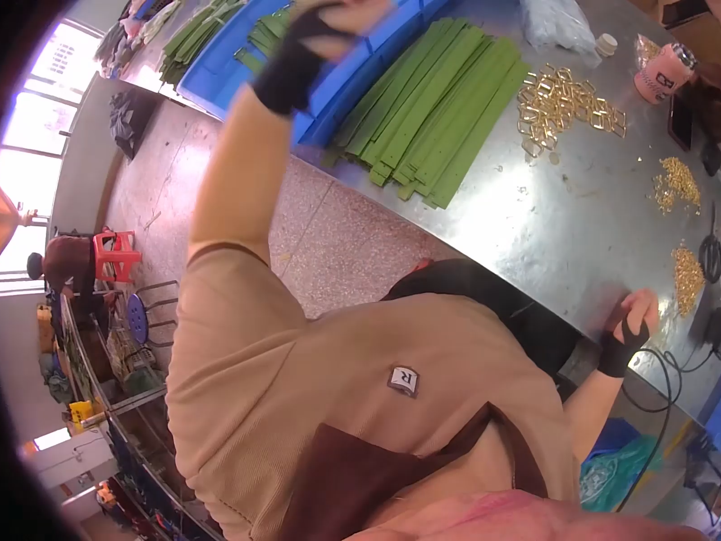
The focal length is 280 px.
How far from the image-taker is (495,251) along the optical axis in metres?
0.373

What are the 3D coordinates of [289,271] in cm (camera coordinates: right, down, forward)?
(-35.8, 0.5, 136.3)

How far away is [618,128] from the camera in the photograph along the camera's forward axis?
284mm

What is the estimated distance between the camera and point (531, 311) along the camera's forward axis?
476 mm

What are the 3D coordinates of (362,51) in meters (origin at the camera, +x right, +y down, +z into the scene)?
(-0.013, -0.324, 0.318)

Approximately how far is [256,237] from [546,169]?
42.9 centimetres

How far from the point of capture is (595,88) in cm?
29.0

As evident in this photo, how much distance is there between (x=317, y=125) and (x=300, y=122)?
0.027m

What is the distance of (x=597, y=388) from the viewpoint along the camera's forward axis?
10.61 inches

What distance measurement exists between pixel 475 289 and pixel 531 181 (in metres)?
0.249

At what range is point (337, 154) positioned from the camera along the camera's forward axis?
0.432 metres

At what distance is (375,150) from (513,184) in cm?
21.5

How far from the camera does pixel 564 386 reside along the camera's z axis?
81.6cm

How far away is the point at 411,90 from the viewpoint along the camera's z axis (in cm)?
36.0

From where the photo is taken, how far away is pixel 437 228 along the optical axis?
0.399 metres

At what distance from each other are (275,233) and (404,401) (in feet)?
4.376

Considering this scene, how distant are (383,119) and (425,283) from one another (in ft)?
1.024

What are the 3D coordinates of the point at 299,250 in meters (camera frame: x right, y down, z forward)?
(-0.298, -0.096, 1.329)
